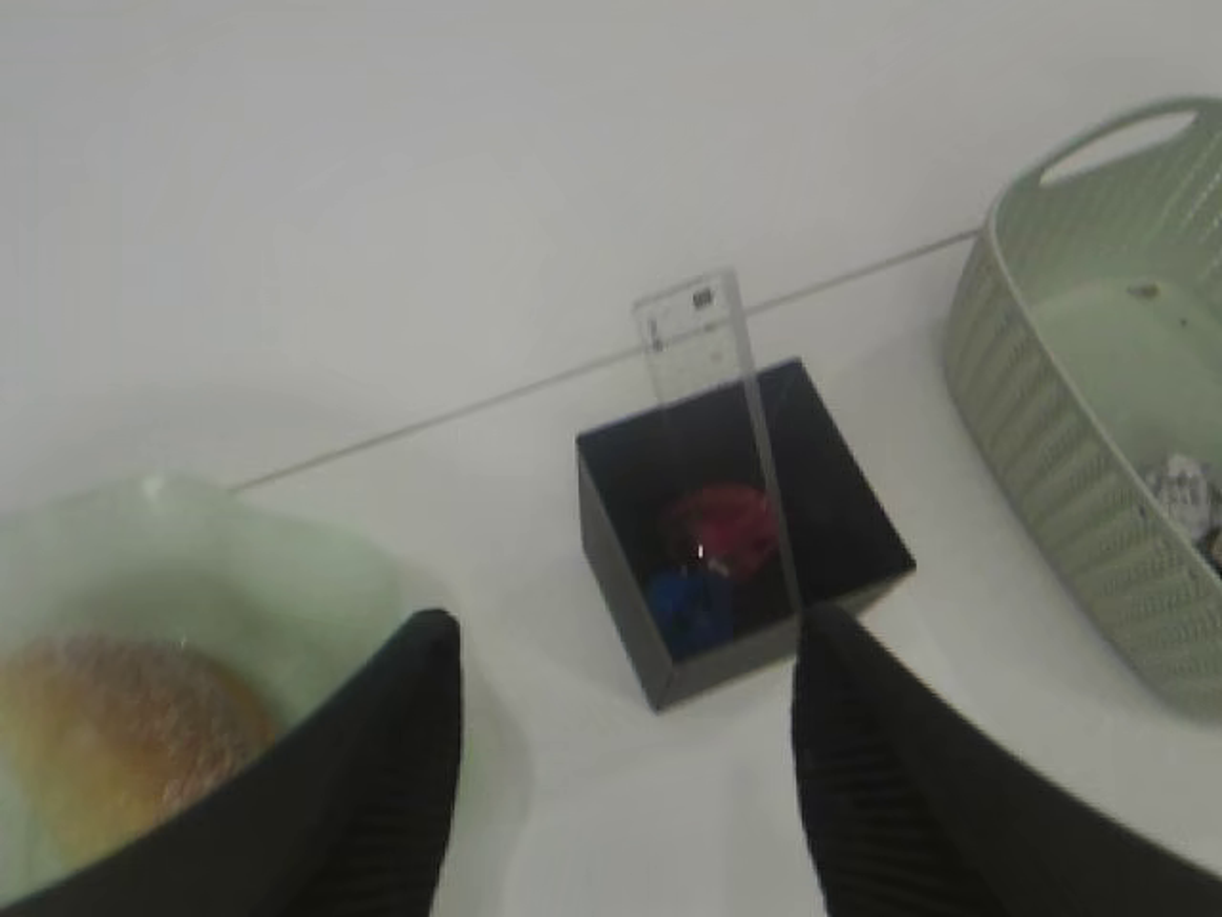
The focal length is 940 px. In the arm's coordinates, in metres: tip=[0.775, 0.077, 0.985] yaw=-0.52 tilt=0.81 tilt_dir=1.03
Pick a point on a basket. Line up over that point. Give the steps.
Basket: pixel (1083, 335)
Going straight down, the gripper lands at: (605, 802)
Gap right in the image ~ 0.200 m
Gap up in the image ~ 0.187 m
Image right, in the arm's axes = (cos(yaw), sin(yaw)) = (cos(-0.52), sin(-0.52)) = (0.868, -0.497)
Image up, in the arm's axes = (-sin(yaw), cos(yaw)) = (0.497, 0.868)
Move = gap right * image right + gap up * image up = 0.200 * (0.868, -0.497) + 0.187 * (0.497, 0.868) = (0.267, 0.063) m
New position = tip + move = (0.775, 0.077) + (0.267, 0.063) = (1.042, 0.140) m
Length of the move = sqrt(0.267**2 + 0.063**2) = 0.274 m
Lined up before the move (within 0.02 m)? 0.274 >= 0.02, so no
